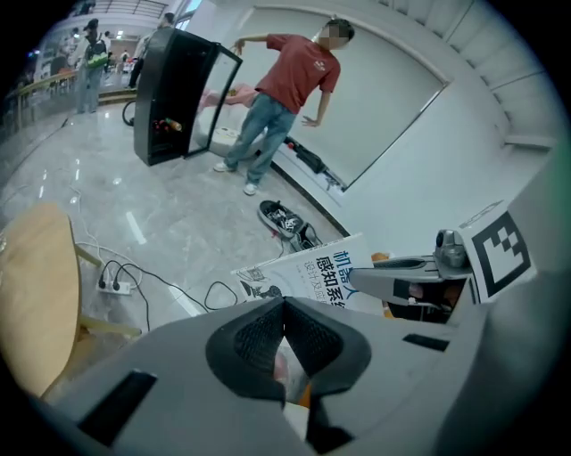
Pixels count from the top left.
Q: Say the depth of the spot at [201, 225]. In millimetres, please. Reply in plain English.
A: Measured from the camera, the spot at [201, 225] is 819 mm away.
Q: Find how much deeper the spot at [321, 174] is than the spot at [267, 248] in this image. In millimetres, please. Reply in plain English.
A: Measured from the camera, the spot at [321, 174] sits behind the spot at [267, 248] by 701 mm.
Q: Tell me the distance from the camera to the spot at [250, 141]. In millimetres, please. Reply in plain English.
A: The range from the camera to the spot at [250, 141] is 1050 mm.
Q: Which is nearer in depth, the spot at [306, 267] or the spot at [404, 238]? Reply in plain English.
A: Between the spot at [404, 238] and the spot at [306, 267], the nearer to the camera turns out to be the spot at [306, 267].
Q: please estimate depth for the spot at [294, 187]
In millimetres, please. Reply in plain English.
A: From where the picture was taken, the spot at [294, 187] is about 1940 mm away.
